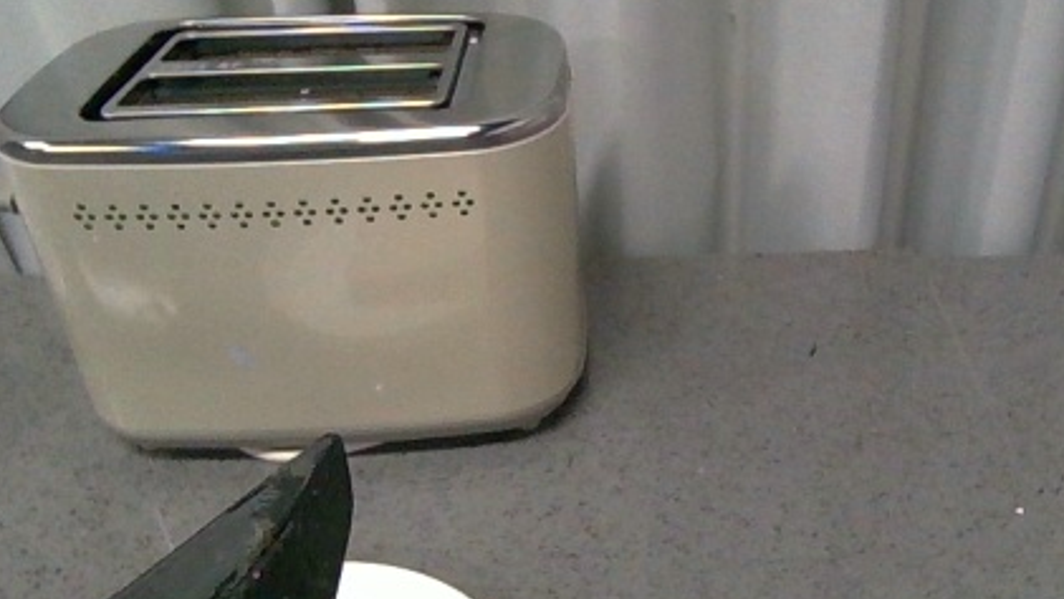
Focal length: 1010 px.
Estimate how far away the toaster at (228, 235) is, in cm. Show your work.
Actual size ~ 23.9 cm
Opposite edges: (34, 247), (576, 216)
Size in the image = sqrt((576 - 34)**2 + (247 - 216)**2) = 543 px
Distance = focal length * actual size / size in the image = 1010 * 23.9 / 543 = 44.5 cm
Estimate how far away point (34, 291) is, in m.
0.649
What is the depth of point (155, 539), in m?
0.467
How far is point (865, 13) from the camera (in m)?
0.598
